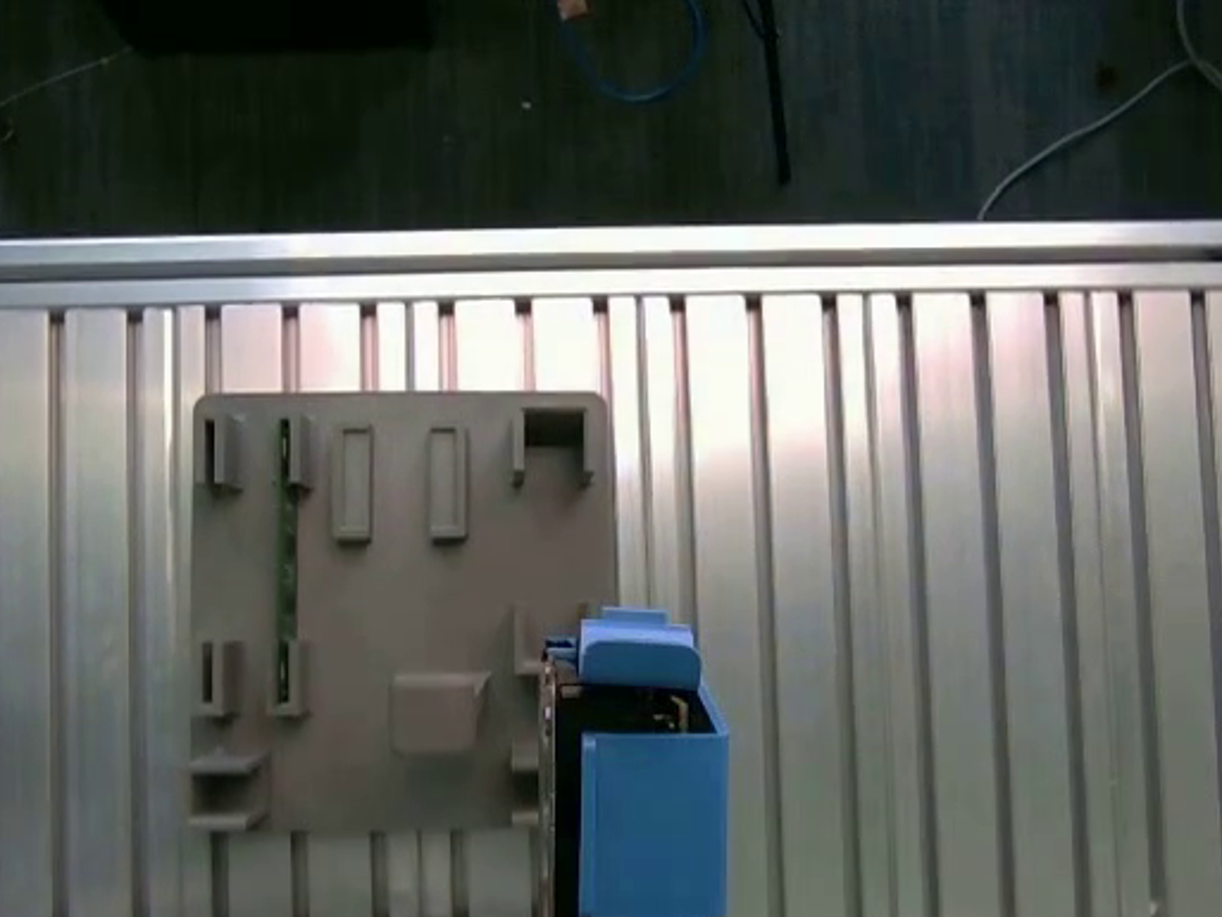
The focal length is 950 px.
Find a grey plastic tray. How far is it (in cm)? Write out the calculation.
Position in the image: (396, 546)
Opposite edges: (402, 396), (402, 827)
Size in the image = 827 − 396 = 431 px
True size ≈ 21.2 cm
Distance = focal length × true size / size in the image = 950 × 21.2 / 431 = 46.7 cm
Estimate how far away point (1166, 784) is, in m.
0.482
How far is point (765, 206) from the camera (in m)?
1.328
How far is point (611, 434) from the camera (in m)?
0.479
